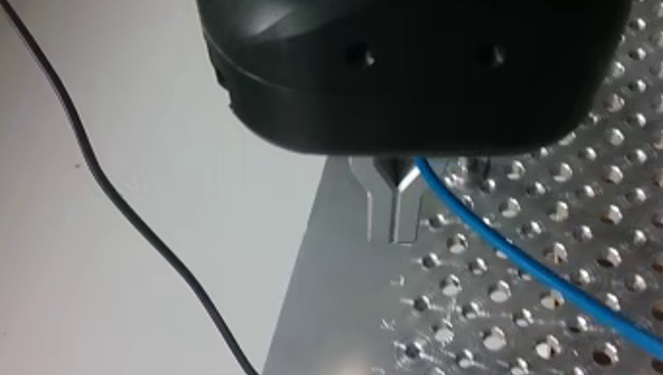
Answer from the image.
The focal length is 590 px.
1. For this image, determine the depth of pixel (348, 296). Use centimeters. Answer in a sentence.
Pixel (348, 296) has a depth from the camera of 25.6 cm.
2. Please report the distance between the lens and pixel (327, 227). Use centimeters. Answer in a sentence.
From the lens, pixel (327, 227) is about 27.8 cm away.
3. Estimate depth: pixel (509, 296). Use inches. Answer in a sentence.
The camera sees pixel (509, 296) at a depth of 9.3 in.
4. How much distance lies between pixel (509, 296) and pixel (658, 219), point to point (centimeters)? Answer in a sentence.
Taking depth into account, pixel (509, 296) and pixel (658, 219) are 7.1 cm apart.
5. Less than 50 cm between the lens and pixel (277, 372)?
Yes.
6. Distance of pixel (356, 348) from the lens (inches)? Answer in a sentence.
The camera is separated from pixel (356, 348) by 9.6 in.
